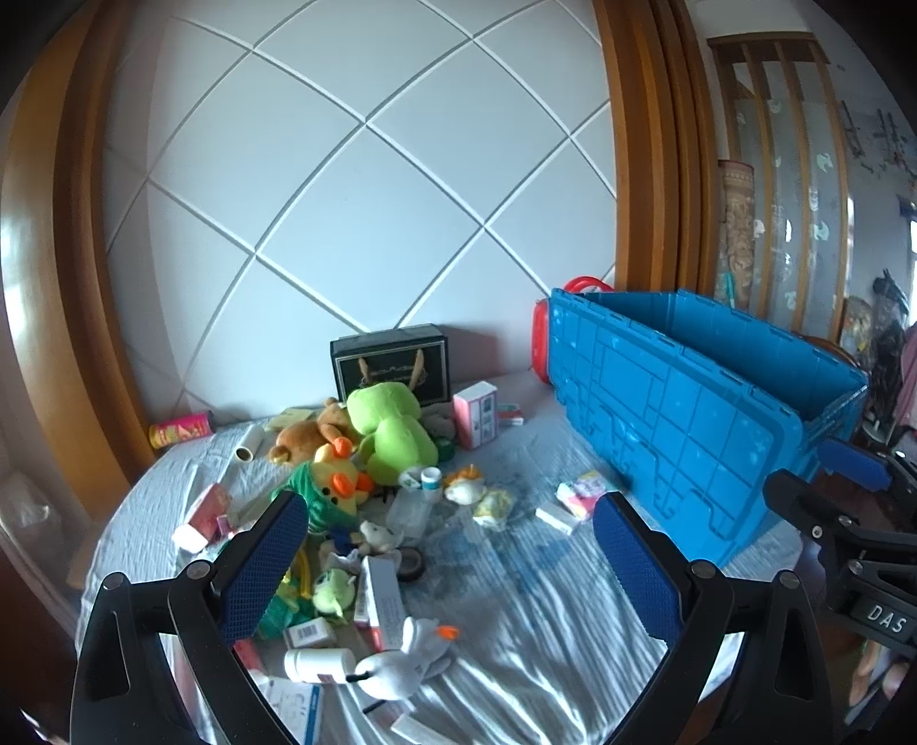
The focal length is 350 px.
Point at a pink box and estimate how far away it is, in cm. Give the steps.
Pixel: (473, 404)
Edge pixels: (473, 385), (480, 445)
Apparent size = sqrt((480 - 473)**2 + (445 - 385)**2) = 60 px
Physical size ~ 12.7 cm
Distance from the camera = focal length * physical size / apparent size = 350 * 12.7 / 60 = 74.1 cm
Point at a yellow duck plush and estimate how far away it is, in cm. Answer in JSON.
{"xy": [342, 485], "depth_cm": 50.7}
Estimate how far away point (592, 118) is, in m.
0.804
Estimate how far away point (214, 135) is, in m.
0.548
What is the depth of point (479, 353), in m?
1.032
